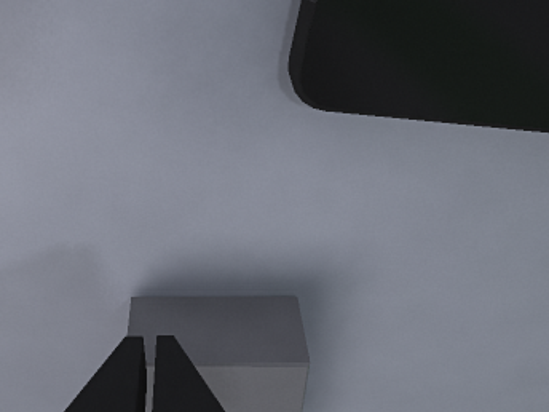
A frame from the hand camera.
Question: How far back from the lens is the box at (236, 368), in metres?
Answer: Approx. 0.175m.

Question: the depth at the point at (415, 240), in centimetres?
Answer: Approx. 18.9cm.

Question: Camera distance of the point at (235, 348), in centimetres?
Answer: Approx. 17.9cm.

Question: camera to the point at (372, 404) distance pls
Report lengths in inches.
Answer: Approx. 9.3in.

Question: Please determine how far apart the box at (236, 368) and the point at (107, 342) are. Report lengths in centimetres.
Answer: Approx. 5.3cm.

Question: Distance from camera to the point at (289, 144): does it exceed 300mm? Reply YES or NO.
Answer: NO.

